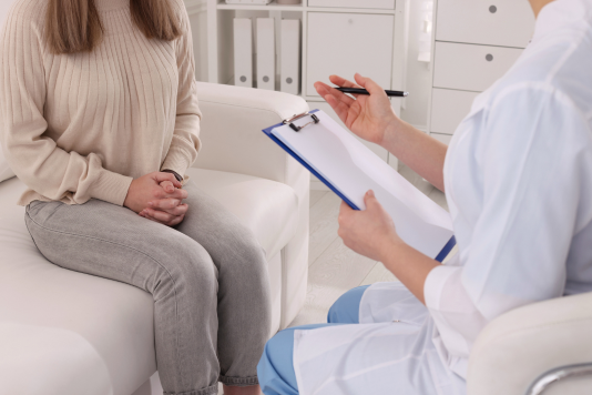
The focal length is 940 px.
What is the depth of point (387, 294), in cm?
136.7
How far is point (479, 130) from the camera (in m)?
1.03
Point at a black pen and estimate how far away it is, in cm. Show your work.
Pixel: (366, 92)
Edge pixels: (336, 88), (408, 94)
Span in the image = sqrt((408 - 336)**2 + (94 - 88)**2) = 72 px
Real span ~ 10.9 cm
Distance = focal length * real span / span in the image = 940 * 10.9 / 72 = 142.3 cm
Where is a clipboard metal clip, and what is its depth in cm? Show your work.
Pixel: (297, 118)
Edge pixels: (284, 123), (317, 118)
Span in the image = sqrt((317 - 284)**2 + (123 - 118)**2) = 33 px
Real span ~ 5.0 cm
Distance = focal length * real span / span in the image = 940 * 5.0 / 33 = 142.4 cm
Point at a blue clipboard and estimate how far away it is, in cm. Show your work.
Pixel: (336, 190)
Edge pixels: (263, 130), (447, 254)
Span in the image = sqrt((447 - 263)**2 + (254 - 130)**2) = 222 px
Real span ~ 30.5 cm
Distance = focal length * real span / span in the image = 940 * 30.5 / 222 = 129.1 cm
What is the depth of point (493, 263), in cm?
100.5
